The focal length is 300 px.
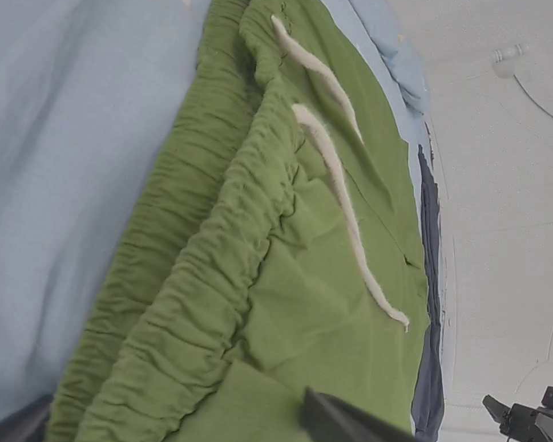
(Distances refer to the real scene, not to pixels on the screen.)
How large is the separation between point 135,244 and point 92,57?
0.221 feet

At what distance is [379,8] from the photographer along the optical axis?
627 mm

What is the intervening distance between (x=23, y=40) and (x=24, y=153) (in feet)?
0.128

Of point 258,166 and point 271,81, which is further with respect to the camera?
point 271,81

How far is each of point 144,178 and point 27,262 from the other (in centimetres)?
4.8

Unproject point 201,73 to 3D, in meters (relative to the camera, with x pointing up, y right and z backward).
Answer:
(0.065, -0.030, -0.121)

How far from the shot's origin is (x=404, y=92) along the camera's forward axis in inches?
31.93

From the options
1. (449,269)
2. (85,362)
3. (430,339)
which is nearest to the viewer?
(85,362)

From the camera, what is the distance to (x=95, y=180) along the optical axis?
0.256 ft

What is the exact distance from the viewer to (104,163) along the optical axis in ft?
0.268

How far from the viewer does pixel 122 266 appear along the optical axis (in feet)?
0.257

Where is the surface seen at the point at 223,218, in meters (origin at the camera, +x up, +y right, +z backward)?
(0.001, -0.016, -0.090)

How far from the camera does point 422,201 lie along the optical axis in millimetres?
680

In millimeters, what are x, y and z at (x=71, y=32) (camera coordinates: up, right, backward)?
(67, -64, -75)

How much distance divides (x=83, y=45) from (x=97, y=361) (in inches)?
4.08

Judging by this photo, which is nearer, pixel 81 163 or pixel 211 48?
pixel 81 163

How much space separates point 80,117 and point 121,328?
0.067 m

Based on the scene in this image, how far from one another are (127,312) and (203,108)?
0.082 metres

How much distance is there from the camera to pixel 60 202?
0.068m

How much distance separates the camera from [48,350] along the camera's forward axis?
0.057 m

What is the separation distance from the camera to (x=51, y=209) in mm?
65

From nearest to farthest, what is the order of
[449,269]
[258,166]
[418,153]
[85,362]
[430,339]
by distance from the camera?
1. [85,362]
2. [258,166]
3. [430,339]
4. [418,153]
5. [449,269]
